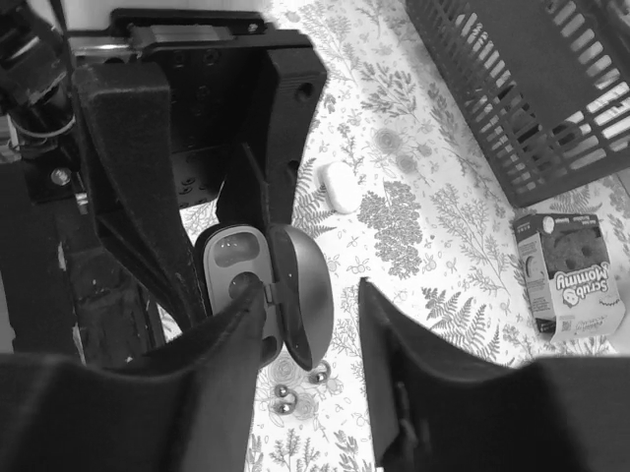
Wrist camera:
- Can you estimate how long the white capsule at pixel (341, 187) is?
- Approximately 66 mm.
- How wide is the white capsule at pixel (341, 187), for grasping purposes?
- Approximately 38 mm.
